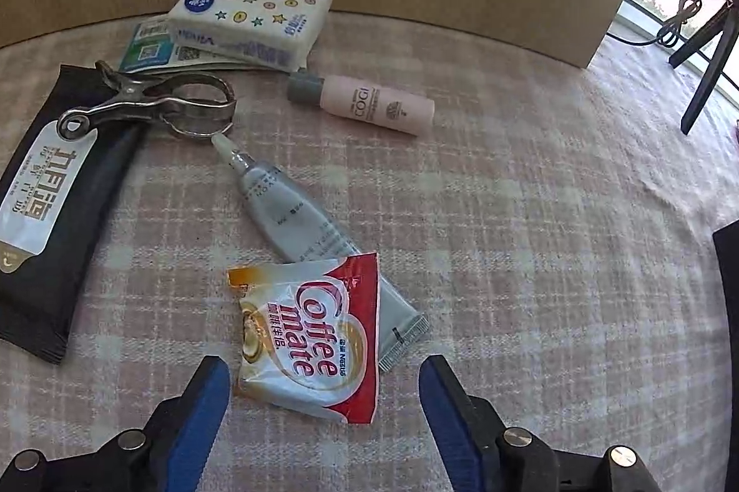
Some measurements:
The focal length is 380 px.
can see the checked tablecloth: 1
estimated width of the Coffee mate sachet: 4.9 cm
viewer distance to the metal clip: 14.5 cm
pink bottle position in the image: <369, 104>
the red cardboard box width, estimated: not in this picture
